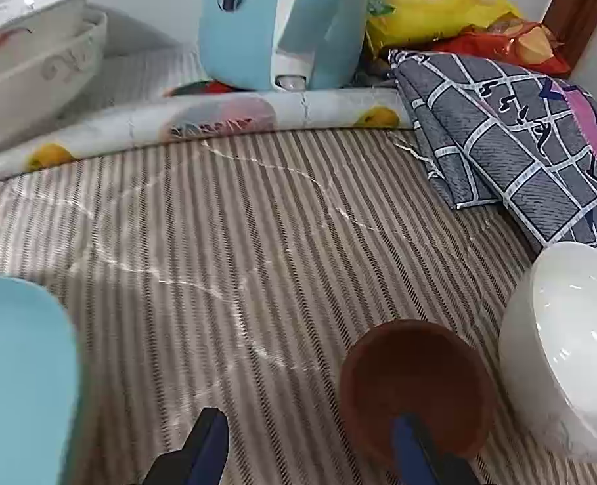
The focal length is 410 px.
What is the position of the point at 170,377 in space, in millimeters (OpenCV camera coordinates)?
(-60, 60, 173)

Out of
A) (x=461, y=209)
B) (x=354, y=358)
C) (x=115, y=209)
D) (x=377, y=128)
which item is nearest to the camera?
(x=354, y=358)

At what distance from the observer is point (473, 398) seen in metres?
0.159

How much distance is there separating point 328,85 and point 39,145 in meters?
0.229

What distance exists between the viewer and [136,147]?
10.52 inches

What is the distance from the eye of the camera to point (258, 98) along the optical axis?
0.914 ft

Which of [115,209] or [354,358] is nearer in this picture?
[354,358]

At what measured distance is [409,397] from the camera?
0.170 metres

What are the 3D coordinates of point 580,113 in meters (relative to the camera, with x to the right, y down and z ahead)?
(0.271, -0.142, 0.313)

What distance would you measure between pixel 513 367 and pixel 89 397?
18.1cm

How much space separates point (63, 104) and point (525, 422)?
0.357 metres

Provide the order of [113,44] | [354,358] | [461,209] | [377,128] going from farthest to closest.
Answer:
[113,44]
[377,128]
[461,209]
[354,358]

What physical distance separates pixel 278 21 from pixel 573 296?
266mm

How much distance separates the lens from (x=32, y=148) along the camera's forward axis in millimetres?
236

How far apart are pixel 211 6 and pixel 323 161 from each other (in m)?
0.165

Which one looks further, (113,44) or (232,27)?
(113,44)

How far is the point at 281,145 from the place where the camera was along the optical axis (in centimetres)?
29.0

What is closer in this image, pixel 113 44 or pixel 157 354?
pixel 157 354

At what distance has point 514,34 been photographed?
329 millimetres

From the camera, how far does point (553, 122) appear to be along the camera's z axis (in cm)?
30.3

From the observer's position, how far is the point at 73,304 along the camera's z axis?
18.9 centimetres

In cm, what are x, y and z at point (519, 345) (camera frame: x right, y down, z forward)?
(10.0, 4.3, 15.8)

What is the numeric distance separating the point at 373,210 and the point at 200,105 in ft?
0.458
